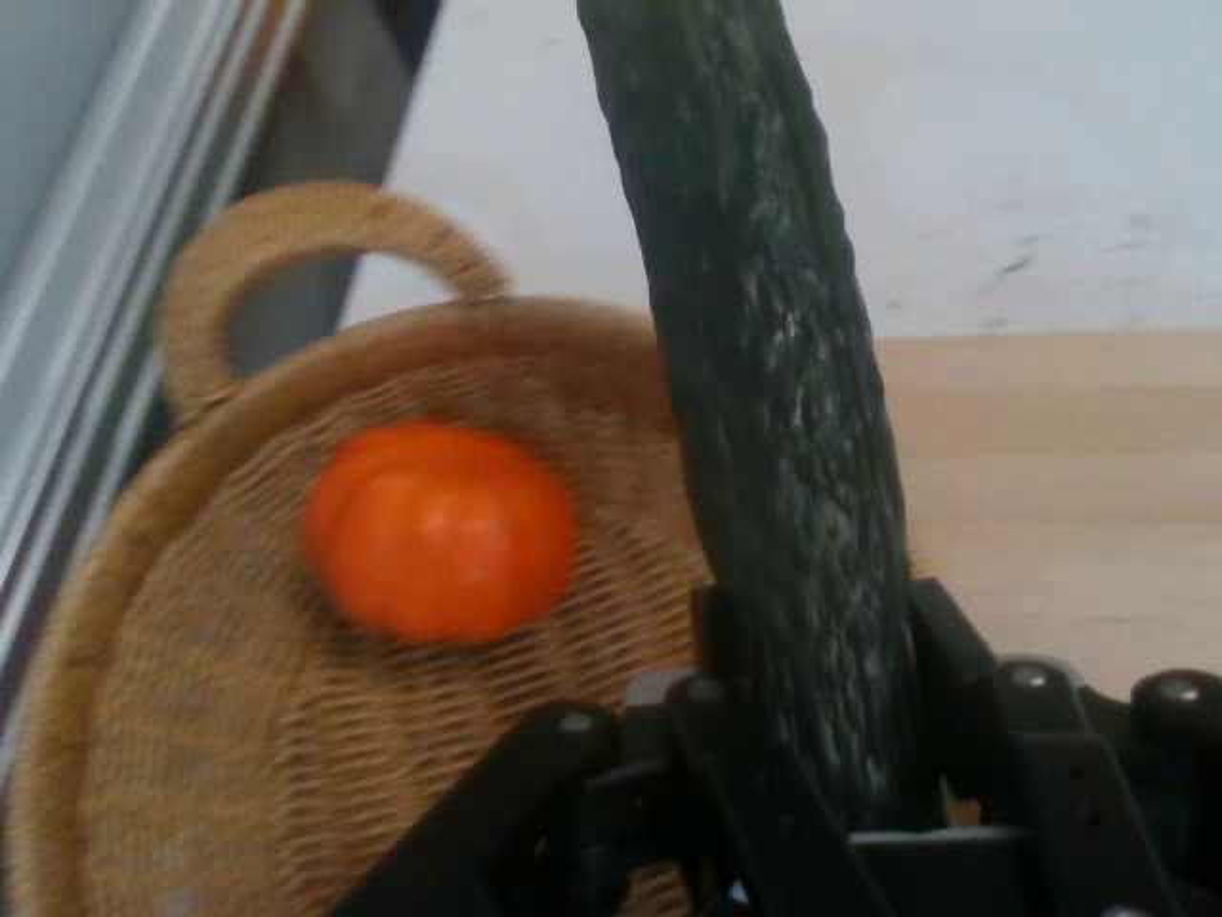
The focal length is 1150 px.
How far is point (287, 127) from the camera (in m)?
0.518
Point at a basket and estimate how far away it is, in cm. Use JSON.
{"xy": [193, 767], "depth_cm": 35.8}
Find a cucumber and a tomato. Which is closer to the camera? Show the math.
Cucumber: at (764, 383), depth ≈ 16.2 cm
Tomato: at (442, 533), depth ≈ 31.8 cm
Depths: 16.2 < 31.8
Closer to the camera: cucumber
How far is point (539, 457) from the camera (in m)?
0.375
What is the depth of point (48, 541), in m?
0.426
